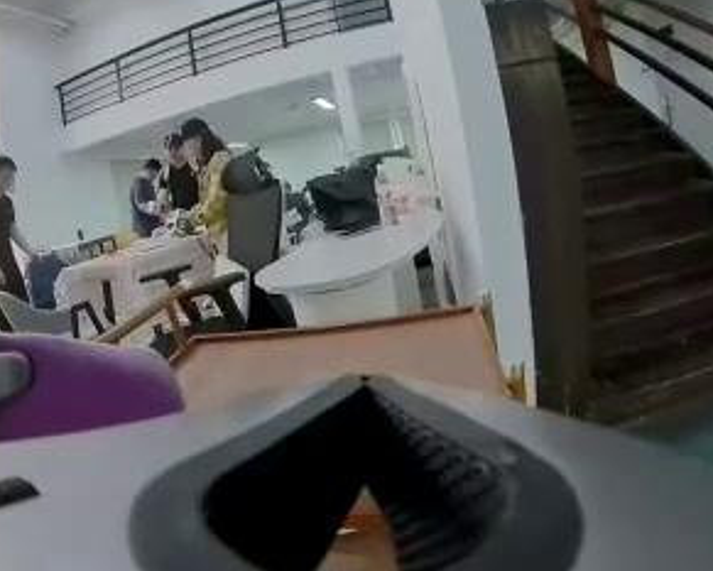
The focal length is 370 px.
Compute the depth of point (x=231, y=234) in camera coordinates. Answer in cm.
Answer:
Looks like 153.5 cm.
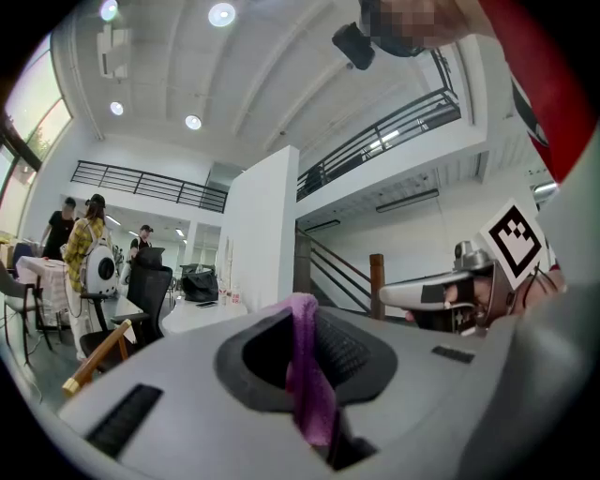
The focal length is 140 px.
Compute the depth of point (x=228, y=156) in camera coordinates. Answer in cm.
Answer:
Looks like 443.6 cm.
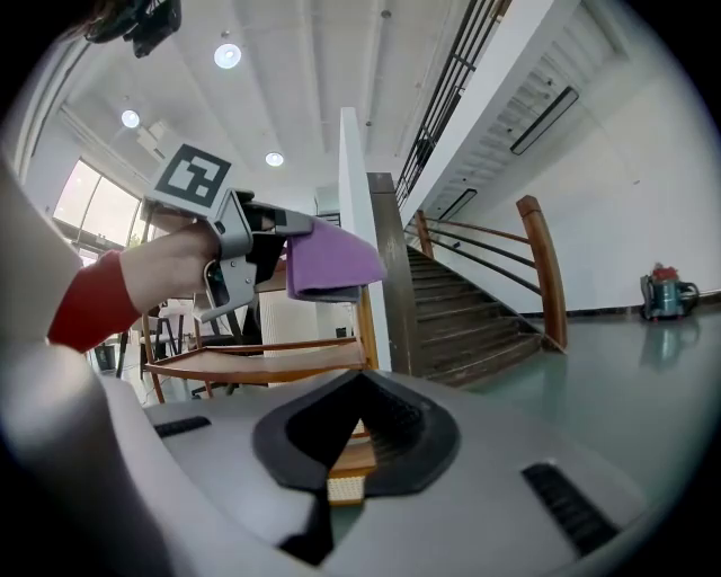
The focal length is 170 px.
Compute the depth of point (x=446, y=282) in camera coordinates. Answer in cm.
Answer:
Looks like 193.4 cm.
